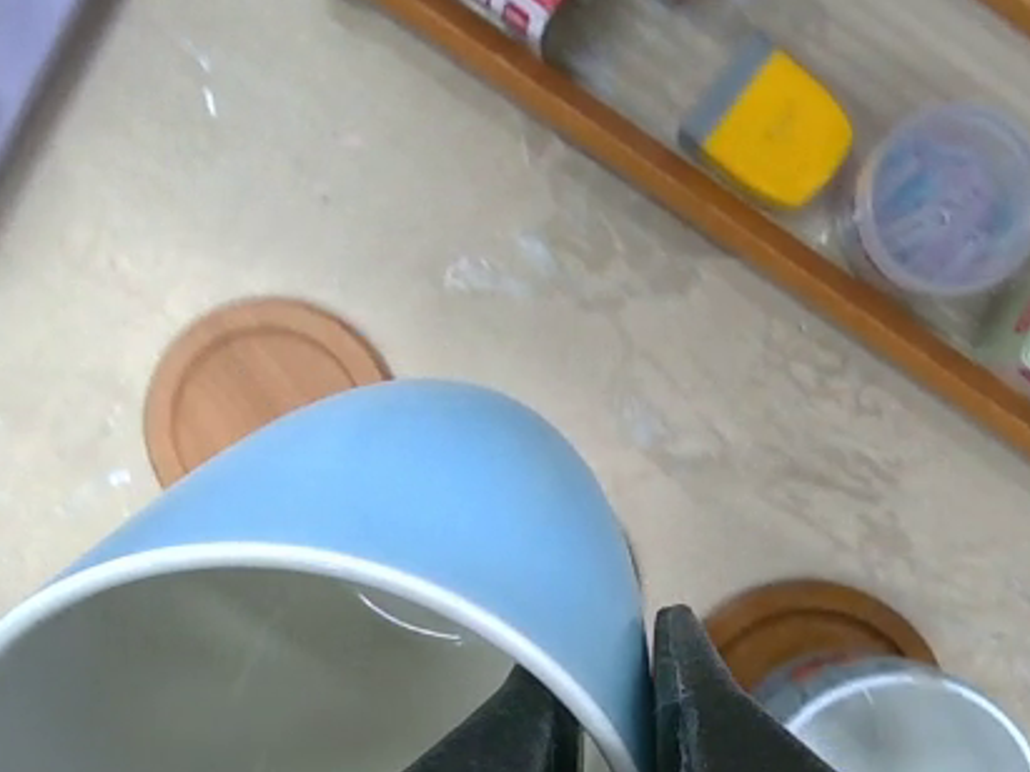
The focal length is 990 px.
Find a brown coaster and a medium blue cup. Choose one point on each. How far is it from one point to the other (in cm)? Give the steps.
Brown coaster: pixel (264, 357), depth ≈ 35.4 cm
Medium blue cup: pixel (407, 537), depth ≈ 10.5 cm
Difference across the image ≈ 12.4 cm
Depth difference = 35.4 - 10.5 = 24.9 cm
Distance = √(difference across the image² + depth difference²) = √(12.4² + 24.9²) = 27.8 cm
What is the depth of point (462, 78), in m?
0.36
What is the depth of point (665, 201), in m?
0.34
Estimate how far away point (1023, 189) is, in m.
0.31
